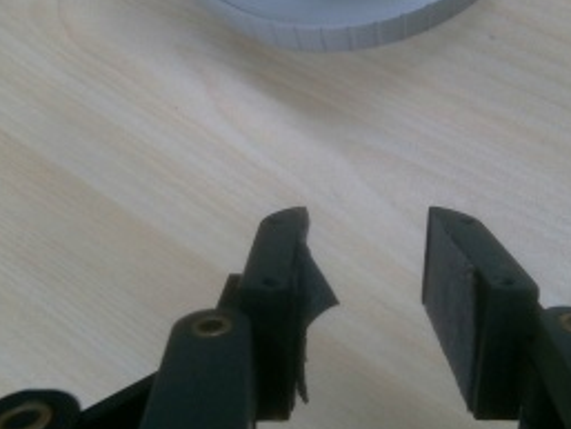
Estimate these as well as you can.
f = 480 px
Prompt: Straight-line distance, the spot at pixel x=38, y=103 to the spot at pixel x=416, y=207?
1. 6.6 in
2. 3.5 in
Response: 1

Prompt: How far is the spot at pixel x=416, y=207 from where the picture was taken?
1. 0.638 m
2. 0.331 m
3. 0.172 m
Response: 3

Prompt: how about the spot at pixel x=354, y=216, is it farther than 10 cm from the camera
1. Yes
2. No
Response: 1

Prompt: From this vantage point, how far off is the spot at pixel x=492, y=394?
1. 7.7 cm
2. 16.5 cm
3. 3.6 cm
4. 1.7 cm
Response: 1

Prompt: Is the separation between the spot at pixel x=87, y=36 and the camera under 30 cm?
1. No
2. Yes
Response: 2

